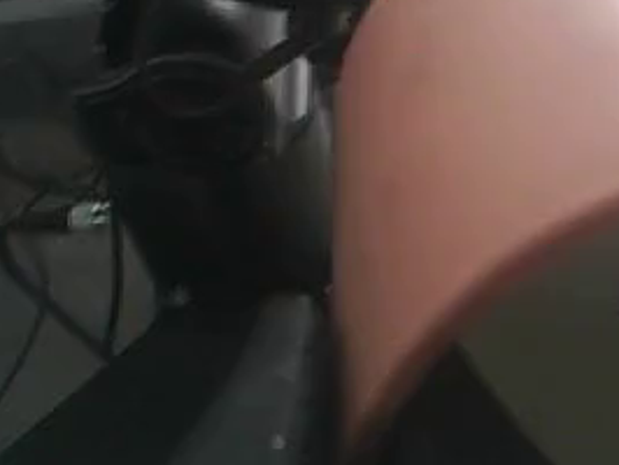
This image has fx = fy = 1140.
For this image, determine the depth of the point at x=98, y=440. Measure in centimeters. 50.7 centimeters
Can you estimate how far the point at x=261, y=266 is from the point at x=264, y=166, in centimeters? 6.3 centimeters
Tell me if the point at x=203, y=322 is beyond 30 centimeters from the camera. yes
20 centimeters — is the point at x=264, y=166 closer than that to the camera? no
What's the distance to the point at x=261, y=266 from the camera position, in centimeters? 50.9 centimeters
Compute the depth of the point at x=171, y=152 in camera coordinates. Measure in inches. 17.5 inches
